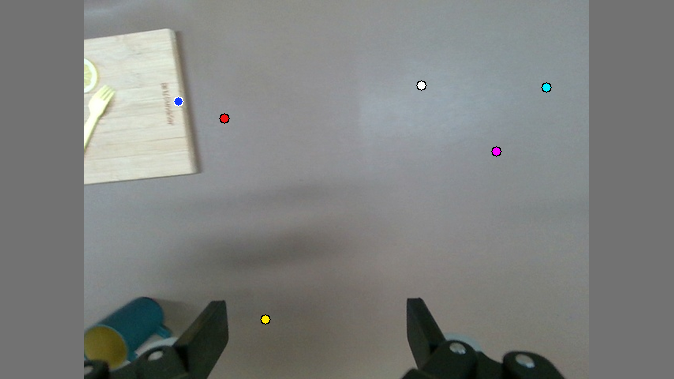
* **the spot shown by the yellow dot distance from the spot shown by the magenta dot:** 20.0 inches
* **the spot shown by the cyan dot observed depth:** 18.8 inches
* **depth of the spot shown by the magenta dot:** 19.6 inches
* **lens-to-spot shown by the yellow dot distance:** 22.6 inches
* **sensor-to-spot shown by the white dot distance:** 19.4 inches
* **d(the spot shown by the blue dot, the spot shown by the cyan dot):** 23.5 inches
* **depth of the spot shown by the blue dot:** 20.1 inches
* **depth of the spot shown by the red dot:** 20.7 inches
